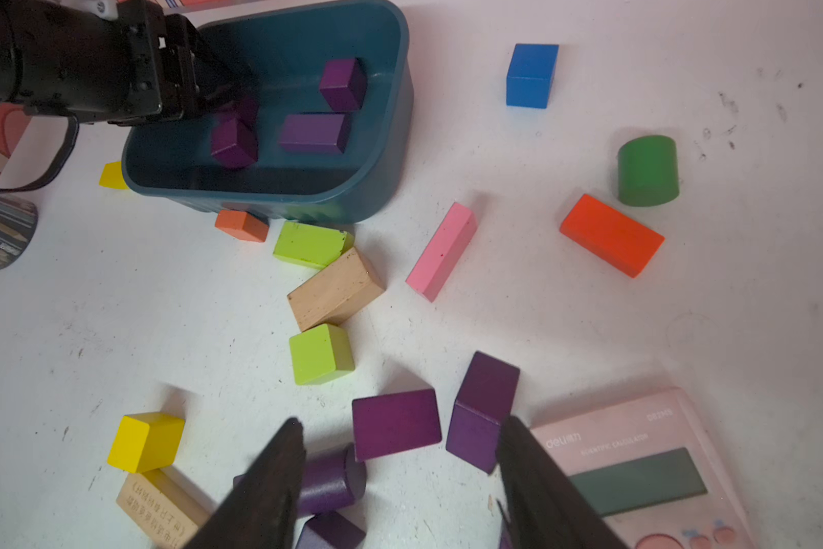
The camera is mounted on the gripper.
Pushing the purple bar at (x=396, y=422) over toward the pink calculator: right or left, camera view? right
Someone meant to say 'the left one' of the purple bar at (x=396, y=422) and the pink calculator, as the camera sees them, but said 'the right one' by mistake. Which did they intend, the purple bar at (x=396, y=422) or the pink calculator? the purple bar
If the picture were flipped upside down, would the pink bar at (x=440, y=256) be below the pink calculator? yes
